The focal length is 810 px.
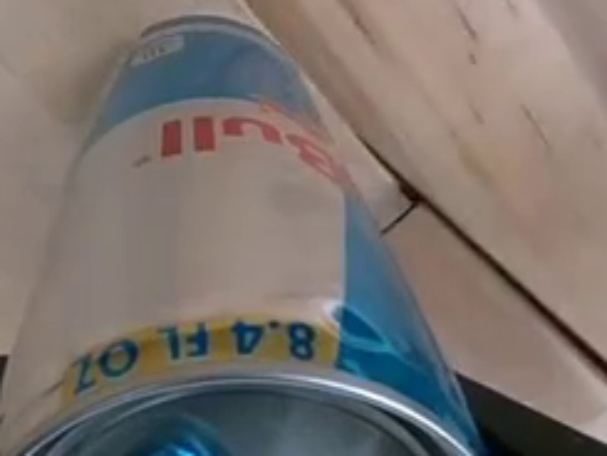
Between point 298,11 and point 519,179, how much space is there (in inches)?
3.82

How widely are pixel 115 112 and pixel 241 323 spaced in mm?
73

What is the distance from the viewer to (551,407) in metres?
0.331

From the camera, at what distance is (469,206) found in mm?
286

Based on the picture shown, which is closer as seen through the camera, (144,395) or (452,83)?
(144,395)

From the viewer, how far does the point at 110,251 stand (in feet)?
0.276

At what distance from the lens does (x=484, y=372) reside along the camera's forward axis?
0.316m

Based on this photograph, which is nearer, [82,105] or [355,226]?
[355,226]

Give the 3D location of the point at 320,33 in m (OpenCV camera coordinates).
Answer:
(0.004, -0.059, 0.249)

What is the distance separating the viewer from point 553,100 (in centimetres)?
27.8

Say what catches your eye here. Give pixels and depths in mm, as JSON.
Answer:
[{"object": "slim silver-and-blue can", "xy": [214, 377], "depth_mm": 64}]

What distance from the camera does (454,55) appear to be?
0.263 m

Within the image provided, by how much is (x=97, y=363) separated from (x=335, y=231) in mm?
33

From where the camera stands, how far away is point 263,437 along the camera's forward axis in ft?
0.235

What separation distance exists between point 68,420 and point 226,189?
0.120 ft

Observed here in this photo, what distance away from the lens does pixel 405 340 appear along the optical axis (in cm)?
7.8

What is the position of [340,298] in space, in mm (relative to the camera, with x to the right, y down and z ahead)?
(3, 7, 77)

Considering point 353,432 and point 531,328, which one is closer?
point 353,432
